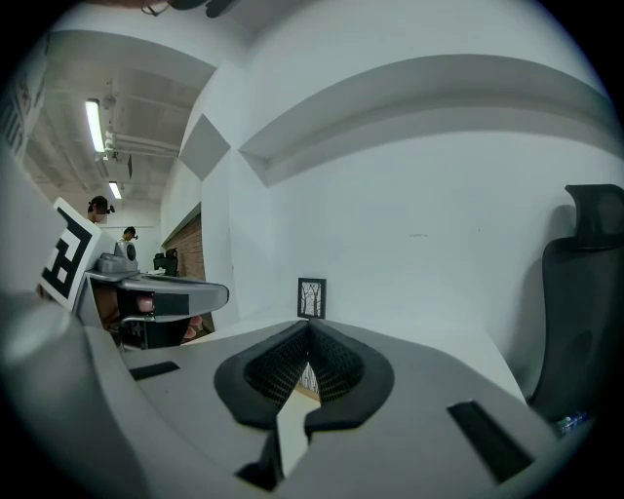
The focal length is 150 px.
the spot at column 204, row 328 camera depth - 56in.
d(the spot at column 332, row 312, the spot at column 345, row 300) - 3in.
estimated depth of the spot at column 393, row 125 - 14in.
measured depth of the spot at column 384, row 236 - 16in.
farther from lens, the spot at column 345, row 300 or the spot at column 292, row 346 - The spot at column 345, row 300.
the spot at column 176, row 211 observed depth - 56in.
